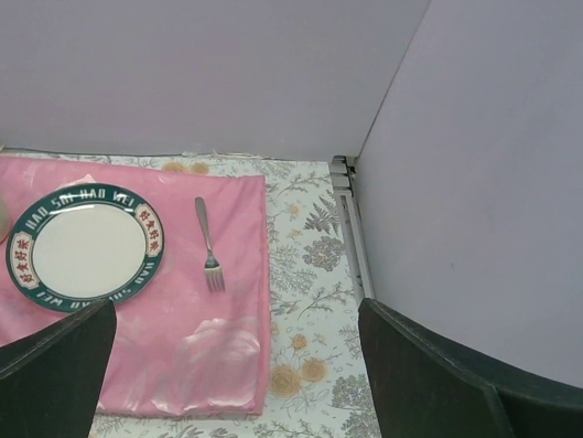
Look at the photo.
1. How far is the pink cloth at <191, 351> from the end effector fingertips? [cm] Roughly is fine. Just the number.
39
